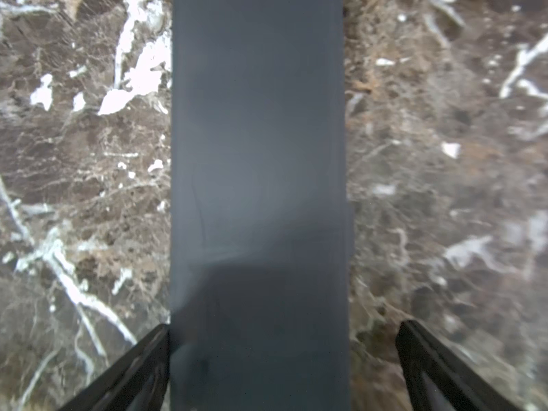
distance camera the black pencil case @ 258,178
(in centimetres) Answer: 10.7 cm.
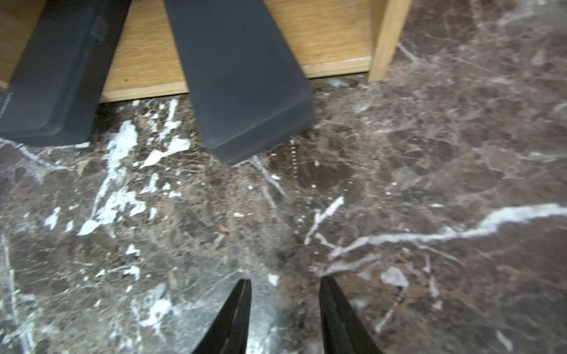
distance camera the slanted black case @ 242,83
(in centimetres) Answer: 12.1 cm.
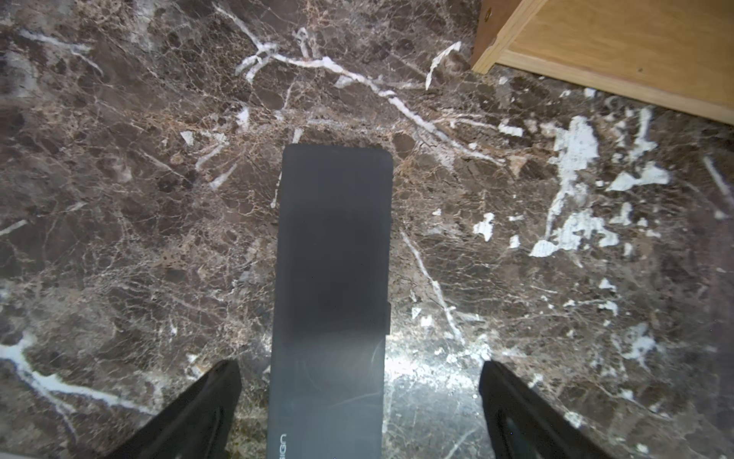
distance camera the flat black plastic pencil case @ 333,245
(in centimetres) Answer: 15.3 cm.
